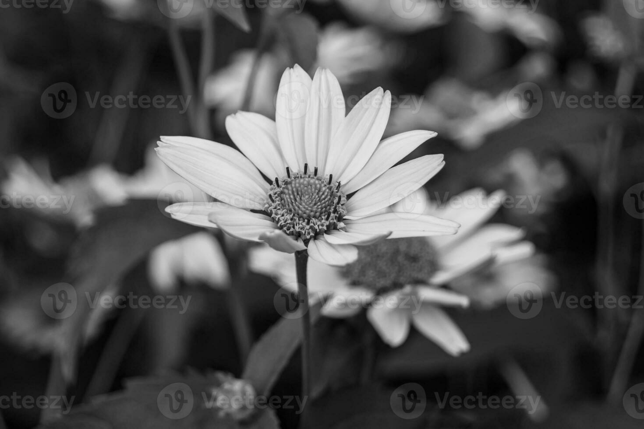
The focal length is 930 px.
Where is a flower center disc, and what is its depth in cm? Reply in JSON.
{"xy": [393, 264], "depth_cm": 23.4}
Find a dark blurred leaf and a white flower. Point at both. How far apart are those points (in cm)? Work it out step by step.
Dark blurred leaf: pixel (108, 267), depth ≈ 22.5 cm
White flower: pixel (308, 174), depth ≈ 20.1 cm
Gap across the image ≈ 5.4 cm
Depth gap = 22.5 − 20.1 = 2.4 cm
Distance = √(gap across the image² + depth gap²) = √(5.4² + 2.4²) = 5.9 cm
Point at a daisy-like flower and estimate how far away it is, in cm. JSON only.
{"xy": [419, 271], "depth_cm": 23.3}
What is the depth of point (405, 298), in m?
0.222
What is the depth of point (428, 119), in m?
0.340
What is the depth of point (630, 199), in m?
0.319
